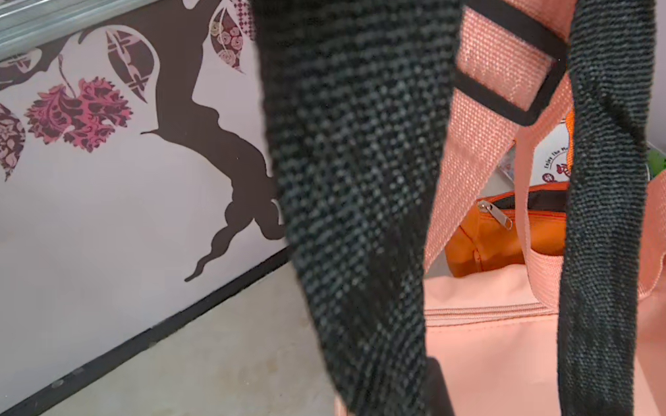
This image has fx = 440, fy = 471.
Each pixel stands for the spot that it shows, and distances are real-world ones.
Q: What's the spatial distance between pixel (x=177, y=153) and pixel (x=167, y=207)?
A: 7.5 cm
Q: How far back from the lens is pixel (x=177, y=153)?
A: 55.0 cm
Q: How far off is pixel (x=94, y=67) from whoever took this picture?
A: 44.7 cm
